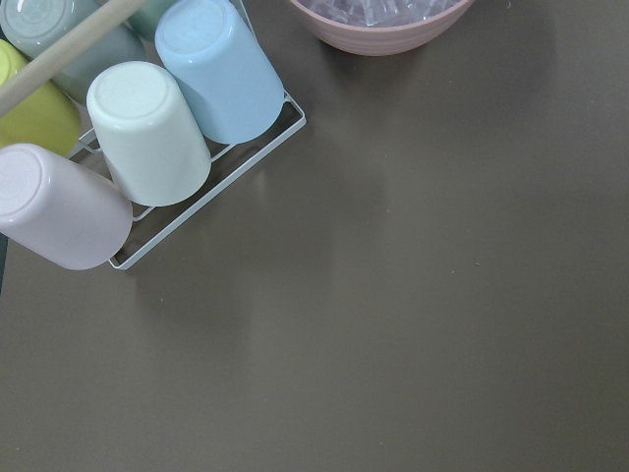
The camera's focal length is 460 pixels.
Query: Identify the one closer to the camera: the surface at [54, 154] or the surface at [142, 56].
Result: surface at [54, 154]
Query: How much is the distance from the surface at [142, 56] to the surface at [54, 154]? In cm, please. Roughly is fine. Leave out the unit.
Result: 12
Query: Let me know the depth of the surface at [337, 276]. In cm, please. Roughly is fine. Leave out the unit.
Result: 41
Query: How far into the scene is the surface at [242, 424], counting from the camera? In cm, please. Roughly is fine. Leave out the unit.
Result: 39
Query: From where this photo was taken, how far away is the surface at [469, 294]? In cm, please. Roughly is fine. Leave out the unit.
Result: 40
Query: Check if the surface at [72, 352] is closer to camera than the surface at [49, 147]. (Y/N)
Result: N
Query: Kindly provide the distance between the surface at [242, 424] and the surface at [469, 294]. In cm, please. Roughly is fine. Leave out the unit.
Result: 23
